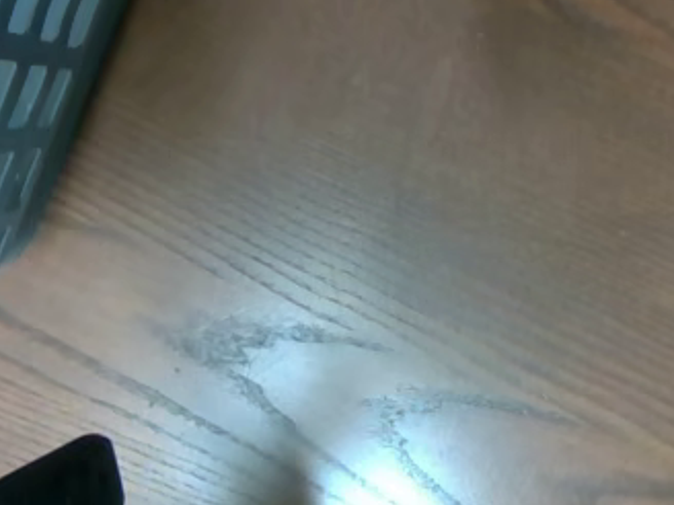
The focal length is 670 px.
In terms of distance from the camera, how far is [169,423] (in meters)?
0.365

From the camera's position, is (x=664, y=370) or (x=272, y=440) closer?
(x=664, y=370)

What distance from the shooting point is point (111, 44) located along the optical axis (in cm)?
33.8

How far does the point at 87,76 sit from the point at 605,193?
250 mm

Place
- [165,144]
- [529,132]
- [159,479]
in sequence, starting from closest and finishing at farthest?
1. [529,132]
2. [165,144]
3. [159,479]

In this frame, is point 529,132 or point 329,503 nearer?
point 529,132

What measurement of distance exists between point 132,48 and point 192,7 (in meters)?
0.036

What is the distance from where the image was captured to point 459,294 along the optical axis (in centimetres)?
33.2

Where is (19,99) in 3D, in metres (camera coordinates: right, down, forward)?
(-0.118, -0.058, 0.267)

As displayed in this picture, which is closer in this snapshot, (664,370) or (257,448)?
(664,370)

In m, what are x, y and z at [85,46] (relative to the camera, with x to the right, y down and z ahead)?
(-0.106, -0.089, 0.301)

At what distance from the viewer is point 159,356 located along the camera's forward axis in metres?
0.360

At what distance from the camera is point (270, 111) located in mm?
332

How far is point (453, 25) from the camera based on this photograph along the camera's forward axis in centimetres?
31.3

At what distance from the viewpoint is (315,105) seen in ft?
1.078

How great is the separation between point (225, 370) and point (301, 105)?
0.141 m

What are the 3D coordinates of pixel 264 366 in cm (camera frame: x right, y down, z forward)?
(-3.6, 5.8, 35.3)

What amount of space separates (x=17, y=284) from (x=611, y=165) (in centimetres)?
30.5

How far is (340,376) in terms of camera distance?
348 mm

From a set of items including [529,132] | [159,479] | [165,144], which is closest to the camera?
[529,132]

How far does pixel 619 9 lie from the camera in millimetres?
300

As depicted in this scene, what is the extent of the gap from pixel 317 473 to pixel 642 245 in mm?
205

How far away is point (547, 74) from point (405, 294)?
12.9cm
